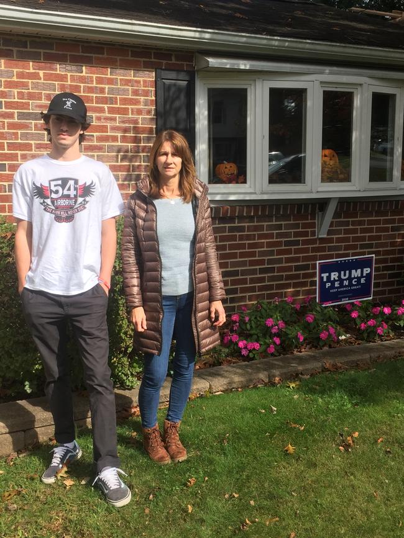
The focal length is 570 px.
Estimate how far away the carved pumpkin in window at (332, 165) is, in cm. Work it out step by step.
Opposite edges: (331, 149), (331, 182)
Real size: about 36.6 cm
Size in the image = 182 - 149 = 33 px
Depth = focal length * real size / size in the image = 570 * 36.6 / 33 = 632.2 cm
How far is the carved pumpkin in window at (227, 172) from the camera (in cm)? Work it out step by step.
Opposite edges: (214, 172), (238, 172)
Real size: about 23.3 cm
Size in the image = 238 - 214 = 24 px
Depth = focal length * real size / size in the image = 570 * 23.3 / 24 = 553.4 cm
